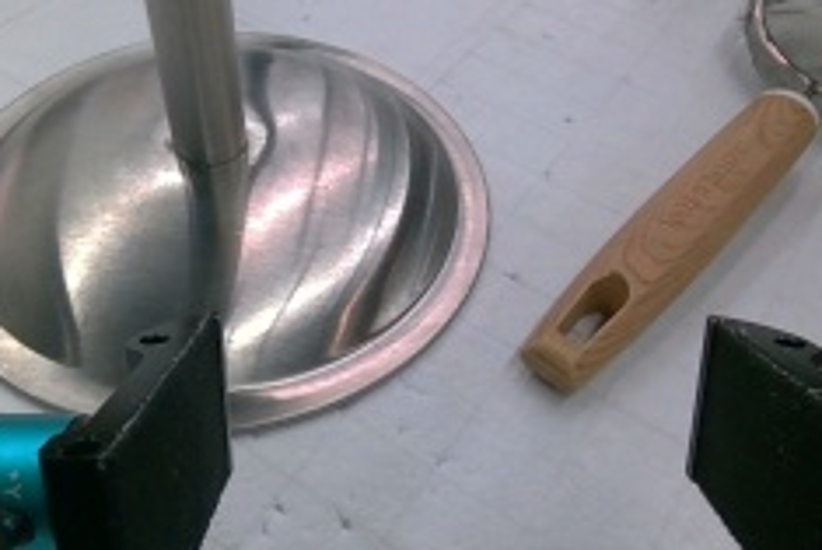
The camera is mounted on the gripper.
What's the handle at (659, 250)'s width?
a) 2.1 centimeters b) 4.0 centimeters c) 14.4 centimeters d) 7.6 centimeters
a
What's the depth of the handle at (659, 250) in this frame?
a) 18.8 centimeters b) 28.8 centimeters
a
